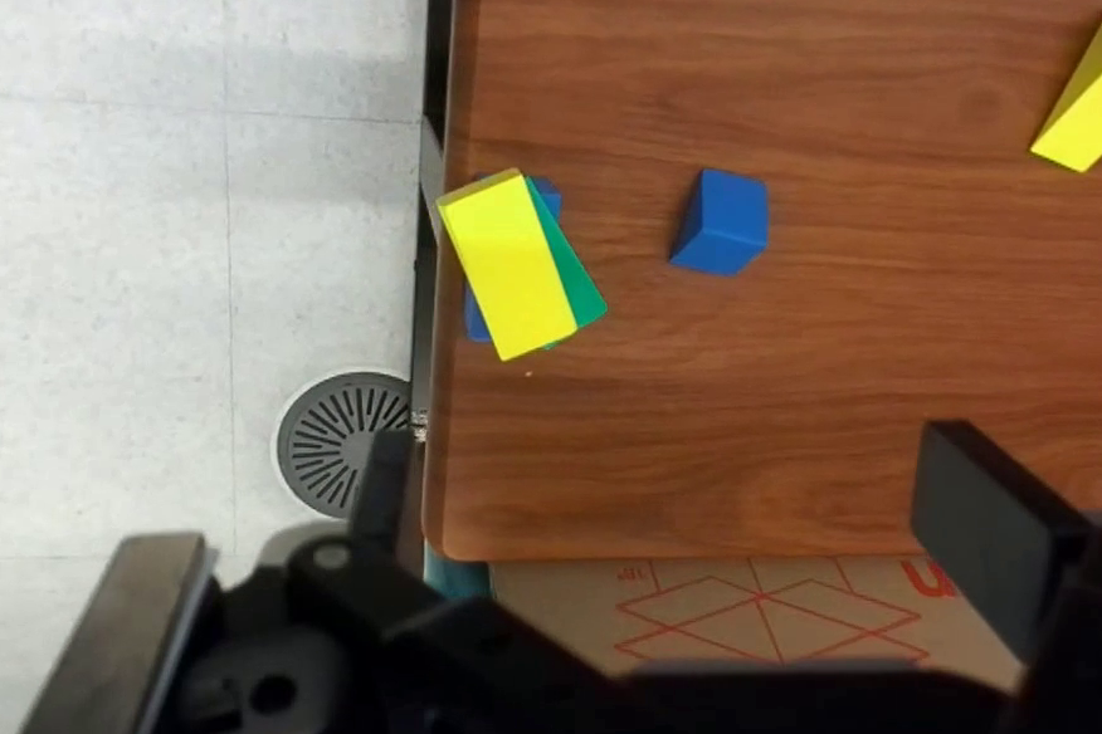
| breadth of the yellow bar | 0.03 meters. |
| distance from camera to the yellow bar | 0.31 meters. |
| real length of the yellow bar | 0.06 meters. |
